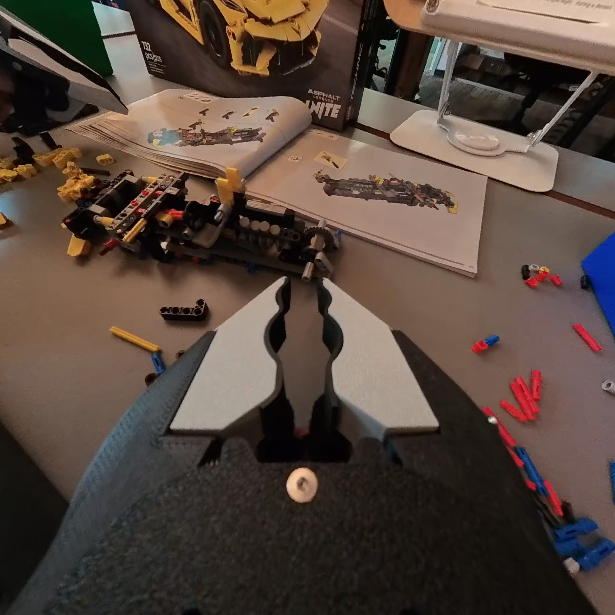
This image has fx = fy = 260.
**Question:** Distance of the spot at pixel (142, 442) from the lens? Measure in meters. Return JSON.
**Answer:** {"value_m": 0.061}

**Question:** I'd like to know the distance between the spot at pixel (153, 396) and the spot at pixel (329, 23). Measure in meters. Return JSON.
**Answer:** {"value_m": 0.442}

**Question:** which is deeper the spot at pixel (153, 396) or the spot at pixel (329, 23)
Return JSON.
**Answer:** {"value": "spot at pixel (329, 23)"}

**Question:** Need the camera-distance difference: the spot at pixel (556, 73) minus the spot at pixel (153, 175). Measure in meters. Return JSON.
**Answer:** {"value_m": 1.076}

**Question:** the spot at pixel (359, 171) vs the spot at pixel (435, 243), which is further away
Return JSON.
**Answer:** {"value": "spot at pixel (359, 171)"}

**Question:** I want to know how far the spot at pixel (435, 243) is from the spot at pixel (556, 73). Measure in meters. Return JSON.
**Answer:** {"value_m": 2.017}

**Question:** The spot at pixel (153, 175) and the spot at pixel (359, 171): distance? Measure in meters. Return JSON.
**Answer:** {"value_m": 0.245}

